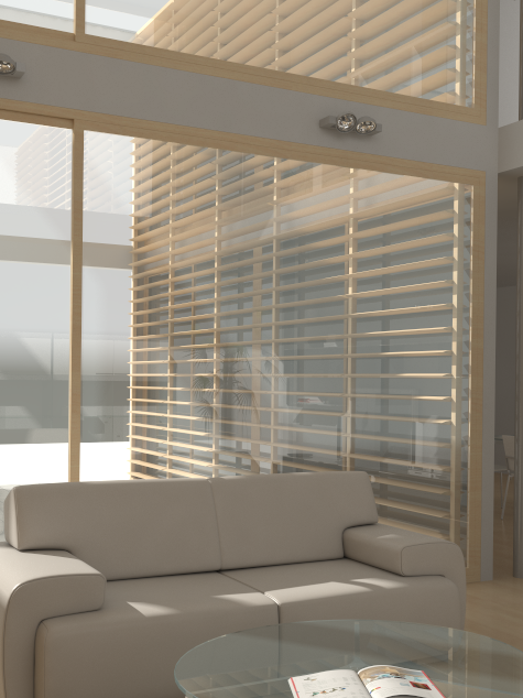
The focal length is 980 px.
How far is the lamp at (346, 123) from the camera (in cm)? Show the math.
Edge pixels: (319, 121), (381, 127)
Real size: about 37.0 cm
Size in pixels = sqrt((381 - 319)^2 + (127 - 121)^2) = 62 px
Depth = focal length * real size / size in pixels = 980 * 37.0 / 62 = 584.8 cm
